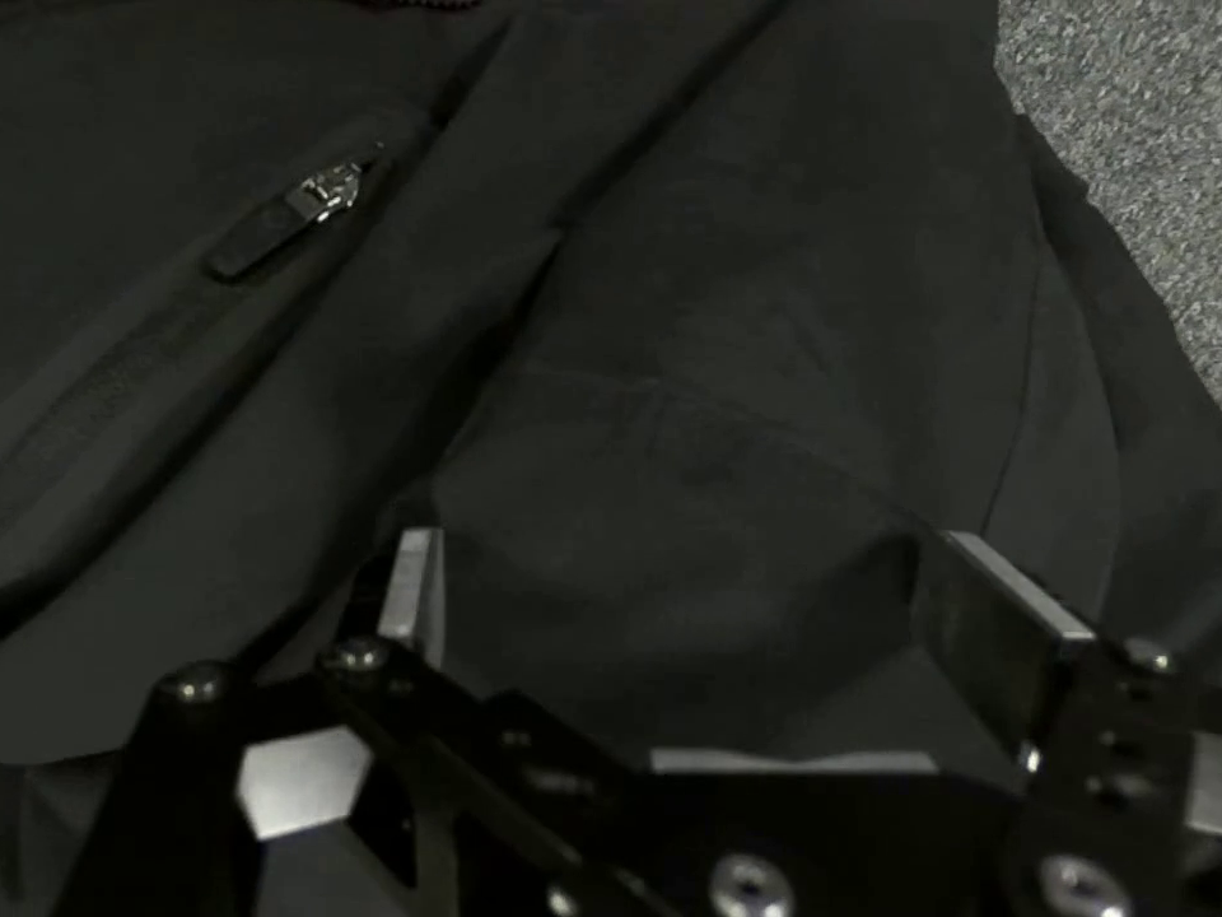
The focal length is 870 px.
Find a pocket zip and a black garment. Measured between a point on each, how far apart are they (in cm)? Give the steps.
Pocket zip: at (326, 192), depth ≈ 17.5 cm
Black garment: at (717, 322), depth ≈ 15.2 cm
Offset across the image ≈ 7.9 cm
Depth offset = 17.5 - 15.2 = 2.3 cm
Total distance = sqrt(offset across the image^2 + depth offset^2) = sqrt(7.9^2 + 2.3^2) = 8.2 cm
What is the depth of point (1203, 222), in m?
1.01
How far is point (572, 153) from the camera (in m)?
0.17
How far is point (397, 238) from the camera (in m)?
0.16
